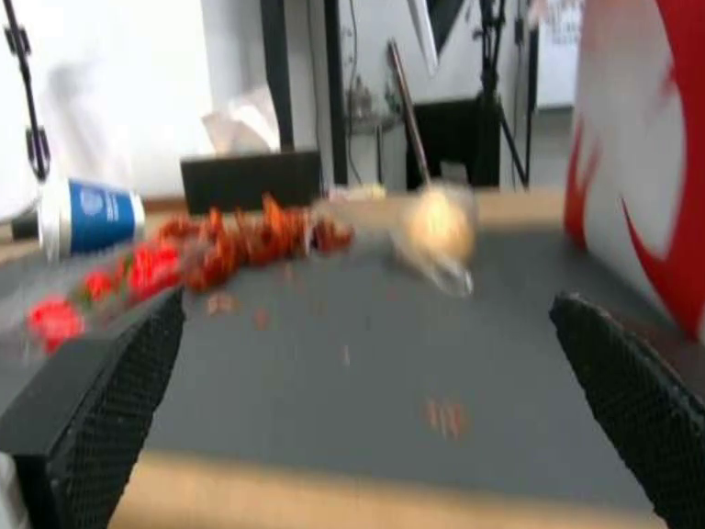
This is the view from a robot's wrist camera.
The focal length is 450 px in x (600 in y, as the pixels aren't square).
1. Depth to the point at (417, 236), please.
16.7 inches or so.
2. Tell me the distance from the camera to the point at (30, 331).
Approximately 12.4 inches.
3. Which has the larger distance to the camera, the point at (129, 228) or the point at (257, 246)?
The point at (129, 228) is deeper.
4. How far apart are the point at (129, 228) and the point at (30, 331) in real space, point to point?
Approximately 12.4 inches.
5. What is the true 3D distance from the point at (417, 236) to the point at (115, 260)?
12.9 inches or so.
